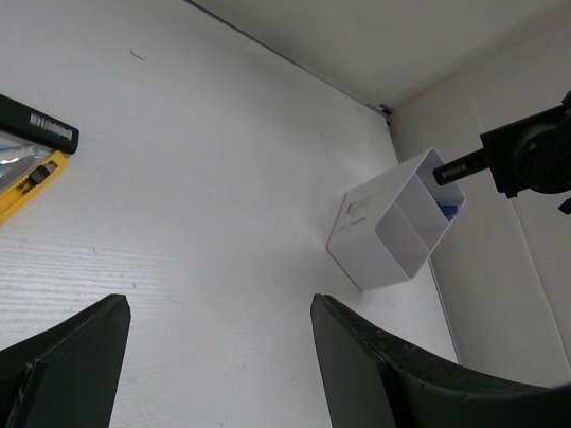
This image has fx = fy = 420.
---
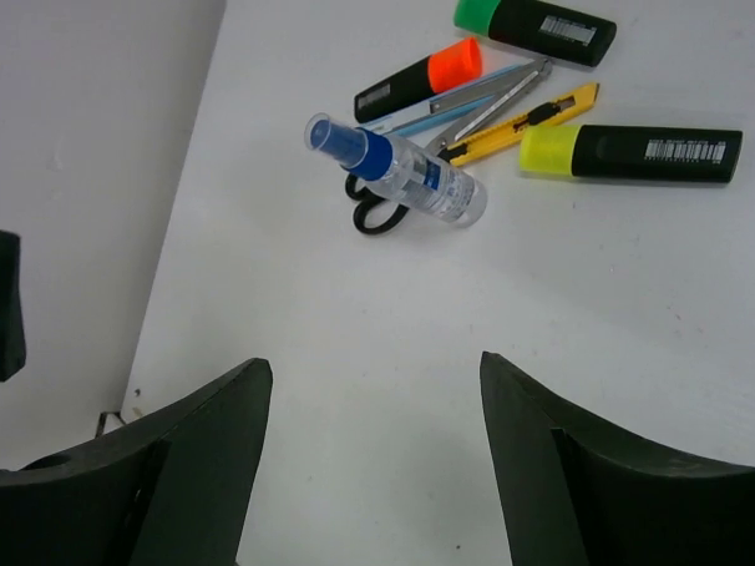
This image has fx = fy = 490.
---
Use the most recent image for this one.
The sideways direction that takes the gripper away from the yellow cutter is left.
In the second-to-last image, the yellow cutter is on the left.
